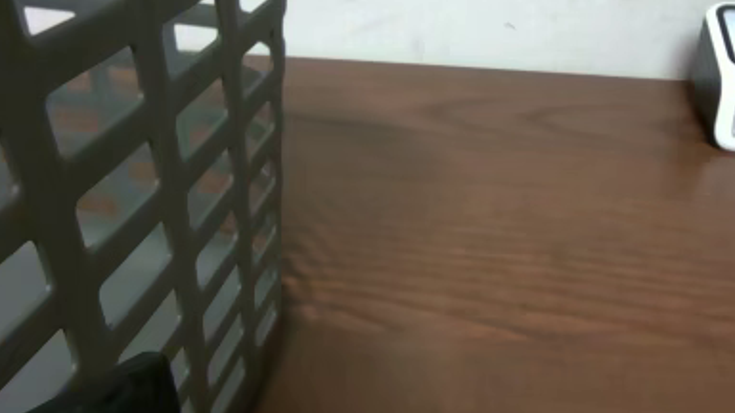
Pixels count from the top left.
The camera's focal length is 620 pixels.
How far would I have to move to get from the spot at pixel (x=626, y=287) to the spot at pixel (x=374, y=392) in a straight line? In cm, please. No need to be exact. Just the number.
16
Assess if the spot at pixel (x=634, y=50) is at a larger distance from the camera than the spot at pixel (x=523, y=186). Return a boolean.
true
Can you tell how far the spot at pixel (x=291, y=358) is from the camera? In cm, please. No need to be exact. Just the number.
32
